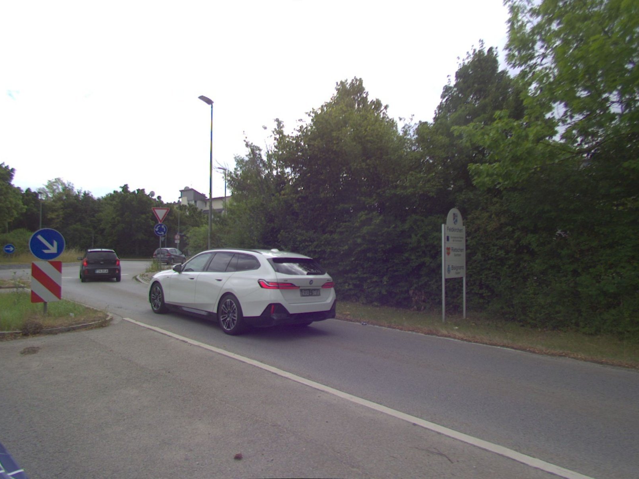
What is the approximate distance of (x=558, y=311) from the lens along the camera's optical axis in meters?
8.83

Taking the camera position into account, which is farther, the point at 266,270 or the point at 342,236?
the point at 342,236

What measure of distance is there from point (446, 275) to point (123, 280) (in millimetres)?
14510

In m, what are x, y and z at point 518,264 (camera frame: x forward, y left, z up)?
(9.72, -4.73, -0.58)

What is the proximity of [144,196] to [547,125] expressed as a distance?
5041cm

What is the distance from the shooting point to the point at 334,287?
21.9 feet

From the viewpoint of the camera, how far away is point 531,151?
7834 mm

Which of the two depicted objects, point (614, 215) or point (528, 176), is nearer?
point (614, 215)

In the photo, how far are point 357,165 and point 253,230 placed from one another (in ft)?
15.3

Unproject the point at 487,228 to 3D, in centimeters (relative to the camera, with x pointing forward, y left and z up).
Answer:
(1004, -412, 26)

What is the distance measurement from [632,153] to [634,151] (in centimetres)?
100

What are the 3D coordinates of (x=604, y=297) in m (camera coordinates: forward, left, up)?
(8.12, -5.59, -1.11)

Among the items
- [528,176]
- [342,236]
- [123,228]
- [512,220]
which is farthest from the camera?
[123,228]

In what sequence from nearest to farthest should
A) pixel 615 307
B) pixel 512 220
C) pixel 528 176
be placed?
pixel 615 307, pixel 528 176, pixel 512 220

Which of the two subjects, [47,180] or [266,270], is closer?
[266,270]

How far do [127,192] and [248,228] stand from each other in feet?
138

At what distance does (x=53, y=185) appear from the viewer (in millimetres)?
52536

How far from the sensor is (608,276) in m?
7.77

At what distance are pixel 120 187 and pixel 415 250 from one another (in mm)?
50699

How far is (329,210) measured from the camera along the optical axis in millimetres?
12422

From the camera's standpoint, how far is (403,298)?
11.3 m

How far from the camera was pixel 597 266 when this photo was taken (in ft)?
27.0

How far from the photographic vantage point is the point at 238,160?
17.8m
